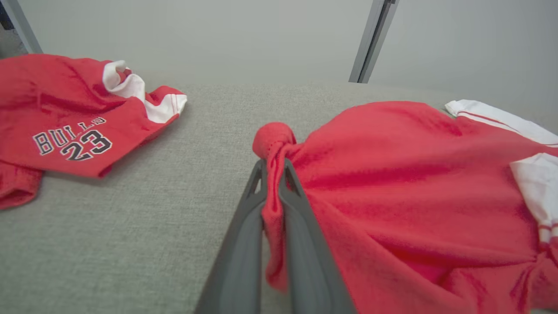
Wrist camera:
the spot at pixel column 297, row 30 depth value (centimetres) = 58
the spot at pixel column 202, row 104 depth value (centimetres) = 27
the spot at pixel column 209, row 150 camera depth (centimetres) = 20
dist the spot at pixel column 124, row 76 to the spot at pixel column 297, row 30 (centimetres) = 48
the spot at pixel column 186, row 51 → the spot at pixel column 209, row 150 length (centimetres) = 56
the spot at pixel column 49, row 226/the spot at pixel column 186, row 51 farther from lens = spot at pixel column 186, row 51
